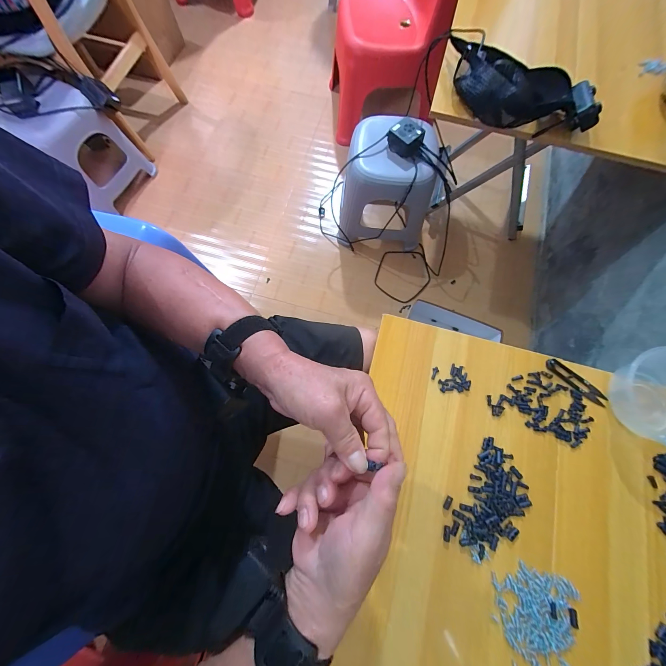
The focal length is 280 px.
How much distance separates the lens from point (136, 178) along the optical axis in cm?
118.1

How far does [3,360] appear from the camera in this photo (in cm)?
15.9

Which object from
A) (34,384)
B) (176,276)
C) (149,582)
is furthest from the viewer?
(149,582)

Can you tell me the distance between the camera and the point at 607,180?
840 mm

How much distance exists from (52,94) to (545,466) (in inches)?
66.90

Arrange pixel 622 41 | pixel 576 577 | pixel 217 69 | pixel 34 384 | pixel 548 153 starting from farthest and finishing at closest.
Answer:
pixel 217 69, pixel 548 153, pixel 622 41, pixel 576 577, pixel 34 384

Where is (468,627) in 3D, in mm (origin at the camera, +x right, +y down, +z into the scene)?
(170, 369, 350)

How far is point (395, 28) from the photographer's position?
41.62 inches

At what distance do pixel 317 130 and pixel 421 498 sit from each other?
148.6cm

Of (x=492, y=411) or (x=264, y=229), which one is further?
(x=264, y=229)

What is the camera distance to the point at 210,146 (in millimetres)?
1300

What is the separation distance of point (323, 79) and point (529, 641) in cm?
199.7

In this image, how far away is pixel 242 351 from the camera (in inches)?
10.09

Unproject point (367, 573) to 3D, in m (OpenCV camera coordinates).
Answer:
(0.025, 0.173, 0.200)

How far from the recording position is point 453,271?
104.6cm

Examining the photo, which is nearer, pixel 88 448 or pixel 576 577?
pixel 88 448

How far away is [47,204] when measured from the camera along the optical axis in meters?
0.214

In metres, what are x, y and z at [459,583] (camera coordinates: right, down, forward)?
(0.163, 0.325, 0.362)

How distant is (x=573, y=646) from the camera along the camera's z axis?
13.53 inches

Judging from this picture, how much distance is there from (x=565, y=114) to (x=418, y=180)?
0.325 metres

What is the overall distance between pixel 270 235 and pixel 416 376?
905mm

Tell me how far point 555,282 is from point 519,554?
892mm
